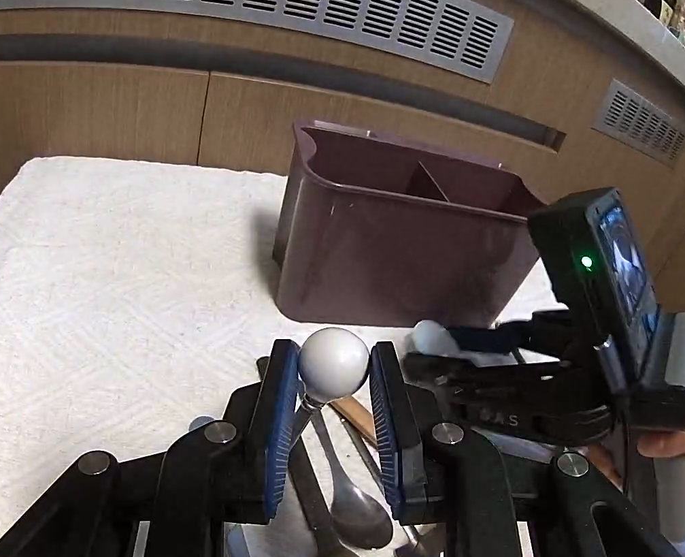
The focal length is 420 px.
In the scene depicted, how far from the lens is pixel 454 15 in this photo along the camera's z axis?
0.340 meters

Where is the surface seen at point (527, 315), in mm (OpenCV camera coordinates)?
(166, 36, 350)

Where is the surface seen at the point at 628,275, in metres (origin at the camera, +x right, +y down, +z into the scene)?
(0.123, 0.001, 0.150)

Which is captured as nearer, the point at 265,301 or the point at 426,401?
the point at 426,401

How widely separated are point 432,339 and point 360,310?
0.055 meters

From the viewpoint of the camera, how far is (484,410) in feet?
0.592

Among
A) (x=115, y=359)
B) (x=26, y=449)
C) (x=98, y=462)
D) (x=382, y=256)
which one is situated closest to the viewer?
(x=98, y=462)

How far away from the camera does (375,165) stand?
28.2 centimetres

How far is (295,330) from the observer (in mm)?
266

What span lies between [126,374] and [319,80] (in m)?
0.313

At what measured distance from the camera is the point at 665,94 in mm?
459

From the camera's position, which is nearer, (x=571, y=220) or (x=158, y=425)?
(x=571, y=220)

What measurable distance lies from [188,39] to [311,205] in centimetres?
22.4

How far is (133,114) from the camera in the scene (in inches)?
13.29

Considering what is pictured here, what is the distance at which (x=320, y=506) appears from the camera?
18.0 cm

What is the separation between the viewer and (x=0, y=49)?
25.1cm

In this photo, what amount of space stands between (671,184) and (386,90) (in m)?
0.617
